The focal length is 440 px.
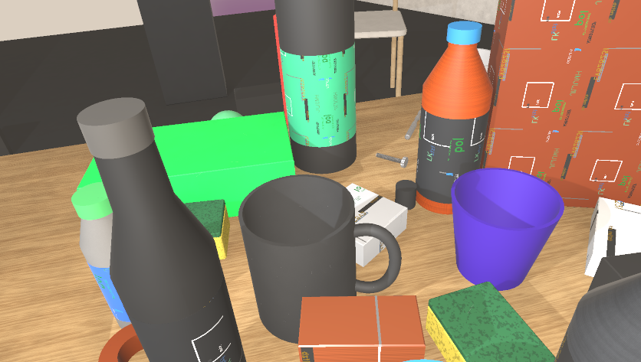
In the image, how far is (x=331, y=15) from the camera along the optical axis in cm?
46.1

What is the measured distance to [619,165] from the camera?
447 millimetres

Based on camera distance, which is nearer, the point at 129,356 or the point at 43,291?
the point at 129,356

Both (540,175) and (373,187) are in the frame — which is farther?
(373,187)

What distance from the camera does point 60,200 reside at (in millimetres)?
554

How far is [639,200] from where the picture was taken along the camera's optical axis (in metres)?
0.465

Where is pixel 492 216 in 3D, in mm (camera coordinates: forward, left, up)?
(428, -167, -35)

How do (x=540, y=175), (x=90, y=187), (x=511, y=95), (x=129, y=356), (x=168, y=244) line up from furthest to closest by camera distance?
(x=540, y=175) → (x=511, y=95) → (x=129, y=356) → (x=90, y=187) → (x=168, y=244)

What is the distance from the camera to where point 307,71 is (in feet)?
1.615

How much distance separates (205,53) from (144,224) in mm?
2581

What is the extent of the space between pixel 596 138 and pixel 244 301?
0.376 meters

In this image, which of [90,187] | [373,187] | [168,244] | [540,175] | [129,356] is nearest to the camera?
[168,244]

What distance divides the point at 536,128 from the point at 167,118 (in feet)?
7.971

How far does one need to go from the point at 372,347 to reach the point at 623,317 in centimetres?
13.0

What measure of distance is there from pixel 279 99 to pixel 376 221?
1476 millimetres

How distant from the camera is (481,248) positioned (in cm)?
36.7

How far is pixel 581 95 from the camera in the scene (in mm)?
415

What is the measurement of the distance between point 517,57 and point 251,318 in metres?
0.336

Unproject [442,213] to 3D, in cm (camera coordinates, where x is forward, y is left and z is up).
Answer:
(48.7, -13.4, -3.6)

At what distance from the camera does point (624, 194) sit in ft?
1.523

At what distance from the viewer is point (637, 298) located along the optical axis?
0.198 meters

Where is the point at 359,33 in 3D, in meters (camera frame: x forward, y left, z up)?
(2.187, -0.192, 0.733)

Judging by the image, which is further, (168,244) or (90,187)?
(90,187)
